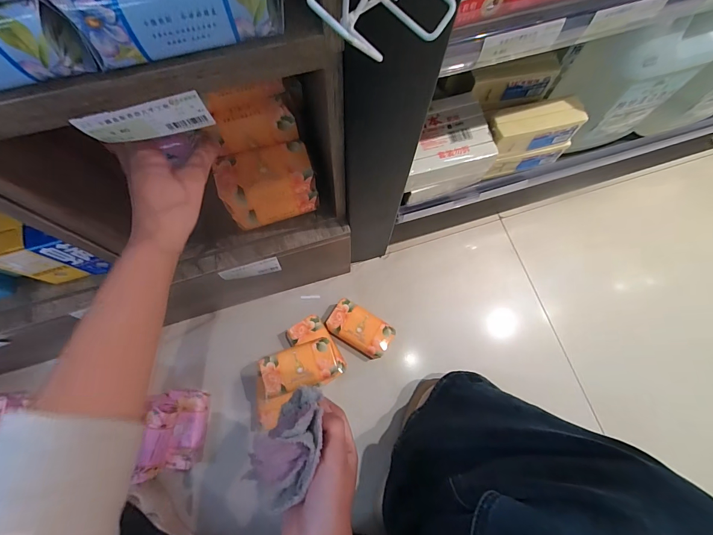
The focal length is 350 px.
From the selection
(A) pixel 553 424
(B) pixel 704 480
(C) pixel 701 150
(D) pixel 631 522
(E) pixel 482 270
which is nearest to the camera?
(D) pixel 631 522

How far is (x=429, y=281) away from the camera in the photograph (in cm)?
78.3

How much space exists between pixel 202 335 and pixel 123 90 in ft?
1.802

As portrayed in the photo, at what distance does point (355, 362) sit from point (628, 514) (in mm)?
495

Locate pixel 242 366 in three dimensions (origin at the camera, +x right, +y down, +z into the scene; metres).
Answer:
(-0.223, 0.193, 0.678)

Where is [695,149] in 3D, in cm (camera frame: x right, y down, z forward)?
(85.5, -29.8, 87.5)

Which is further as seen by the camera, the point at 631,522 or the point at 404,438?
the point at 404,438

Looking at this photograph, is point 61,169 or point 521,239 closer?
point 61,169

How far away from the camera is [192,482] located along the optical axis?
61.8 cm

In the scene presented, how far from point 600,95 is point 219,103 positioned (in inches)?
20.82

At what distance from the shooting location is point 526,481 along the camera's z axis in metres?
0.276

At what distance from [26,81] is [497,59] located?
407 mm

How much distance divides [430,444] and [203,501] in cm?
43.0

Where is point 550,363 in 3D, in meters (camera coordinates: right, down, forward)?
(0.394, 0.195, 0.706)

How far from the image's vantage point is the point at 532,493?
259mm

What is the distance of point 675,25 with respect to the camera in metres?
0.423

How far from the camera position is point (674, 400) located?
95.5cm

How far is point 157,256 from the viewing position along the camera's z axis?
0.273 meters

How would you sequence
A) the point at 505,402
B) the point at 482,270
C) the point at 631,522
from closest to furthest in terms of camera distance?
the point at 631,522 < the point at 505,402 < the point at 482,270

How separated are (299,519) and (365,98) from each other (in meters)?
0.370

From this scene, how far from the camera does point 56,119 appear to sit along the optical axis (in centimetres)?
24.0

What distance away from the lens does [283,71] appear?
0.848 ft

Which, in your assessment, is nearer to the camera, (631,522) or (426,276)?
(631,522)
